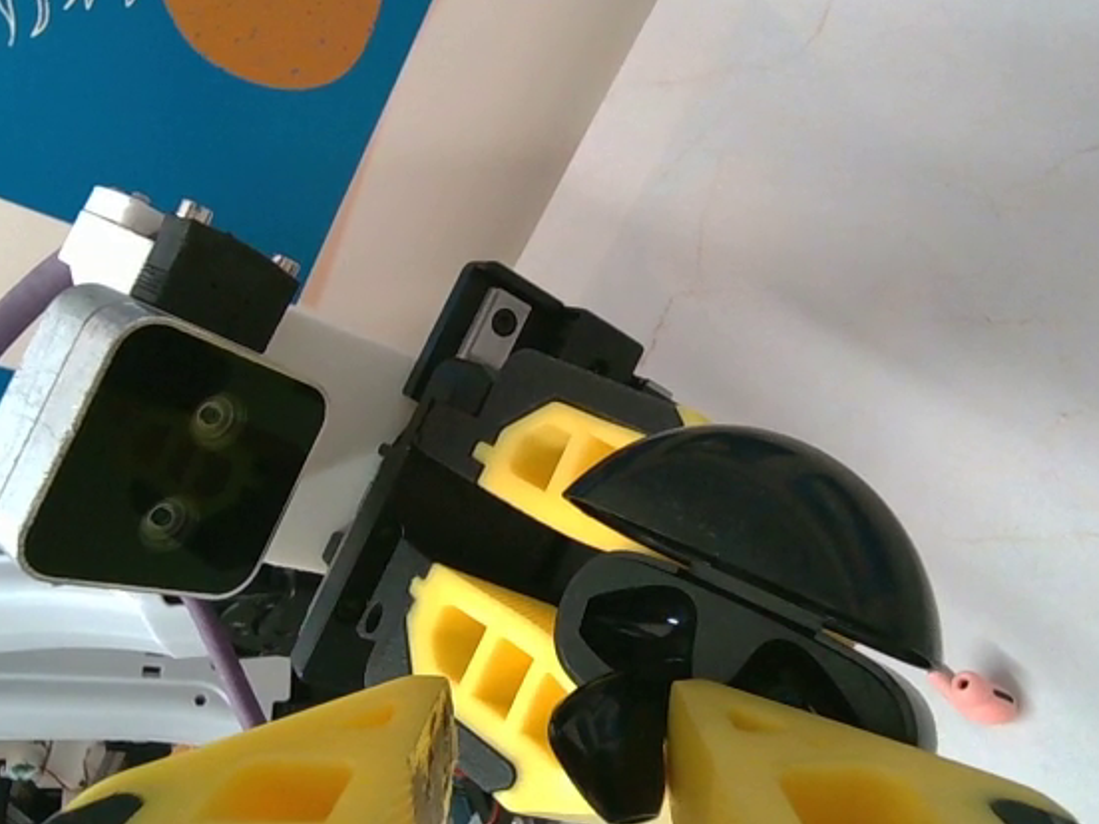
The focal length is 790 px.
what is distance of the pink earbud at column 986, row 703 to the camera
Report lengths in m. The camera is 0.270 metres from the pink earbud at column 986, row 703.
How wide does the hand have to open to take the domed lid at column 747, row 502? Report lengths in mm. Looks like 17 millimetres.
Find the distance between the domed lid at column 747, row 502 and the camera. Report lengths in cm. 8.9 centimetres, roughly.
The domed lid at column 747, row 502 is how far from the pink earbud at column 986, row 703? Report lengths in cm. roughly 23.9 centimetres
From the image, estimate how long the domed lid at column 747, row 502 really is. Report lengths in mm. About 38 millimetres.
